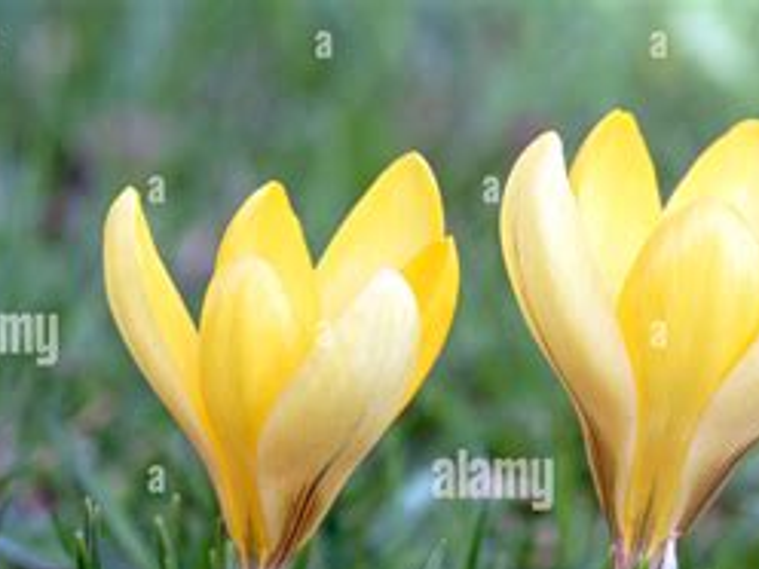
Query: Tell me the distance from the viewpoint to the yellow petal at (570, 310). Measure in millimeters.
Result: 357 mm, roughly.
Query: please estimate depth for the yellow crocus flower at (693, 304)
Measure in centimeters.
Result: Close to 35.6 cm.
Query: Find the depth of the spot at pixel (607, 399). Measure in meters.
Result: The depth is 0.363 m.
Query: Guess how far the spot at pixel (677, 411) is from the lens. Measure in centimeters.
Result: Approximately 36.3 cm.
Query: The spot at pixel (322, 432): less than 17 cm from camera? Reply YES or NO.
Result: NO.
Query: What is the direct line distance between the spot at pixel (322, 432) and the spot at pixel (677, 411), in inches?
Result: Estimated: 1.4 in.
